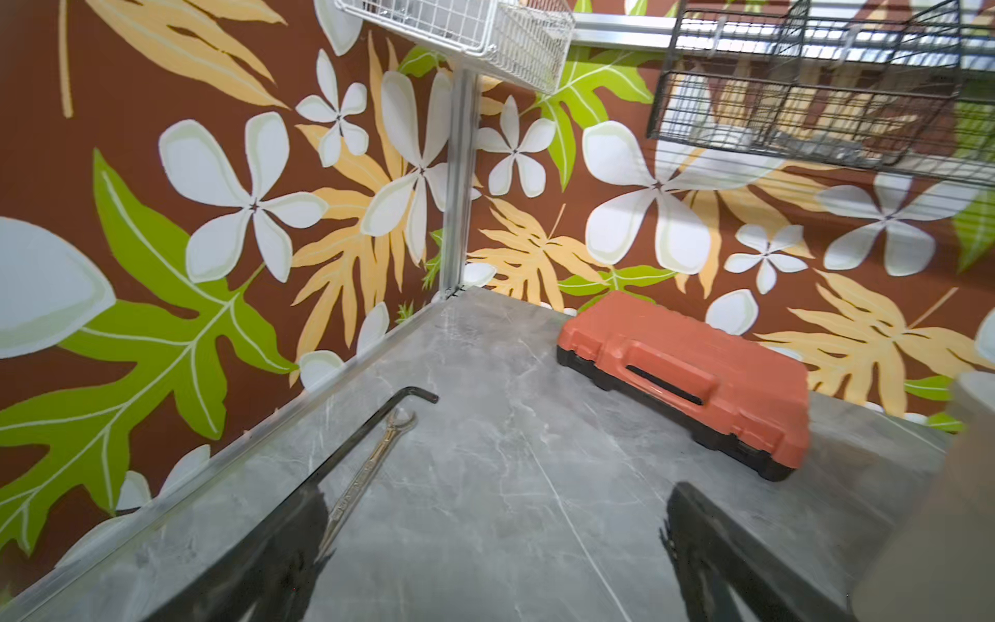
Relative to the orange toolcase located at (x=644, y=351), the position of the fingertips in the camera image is lower.
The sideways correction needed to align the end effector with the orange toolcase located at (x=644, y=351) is 0.183 m to the right.
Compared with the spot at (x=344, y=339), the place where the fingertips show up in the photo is lower.
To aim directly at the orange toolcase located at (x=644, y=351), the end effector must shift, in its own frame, down.
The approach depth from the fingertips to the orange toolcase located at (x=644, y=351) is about 0.295 m.
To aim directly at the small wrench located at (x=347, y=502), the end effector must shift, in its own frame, down.
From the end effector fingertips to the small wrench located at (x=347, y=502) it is 0.233 m.
